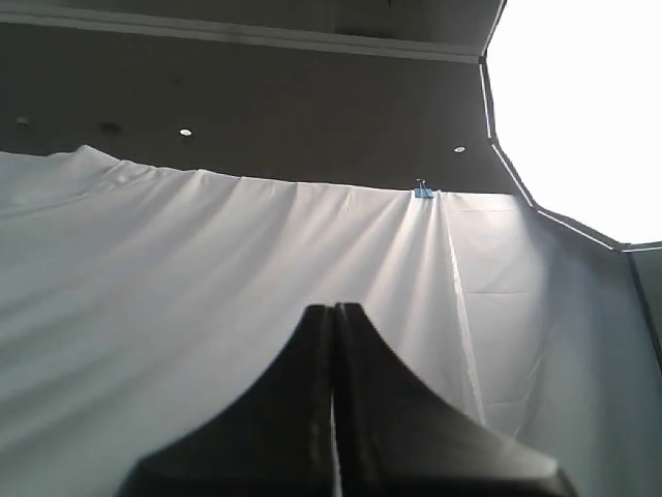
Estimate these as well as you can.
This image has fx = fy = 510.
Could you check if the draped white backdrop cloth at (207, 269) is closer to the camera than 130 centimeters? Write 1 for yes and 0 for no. 1
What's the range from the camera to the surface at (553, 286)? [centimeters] approximately 60.5 centimeters
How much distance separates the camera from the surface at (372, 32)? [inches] approximately 67.9 inches
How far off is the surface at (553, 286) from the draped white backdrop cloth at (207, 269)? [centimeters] approximately 40.2 centimeters
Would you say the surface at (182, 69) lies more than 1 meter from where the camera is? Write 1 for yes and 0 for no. 1
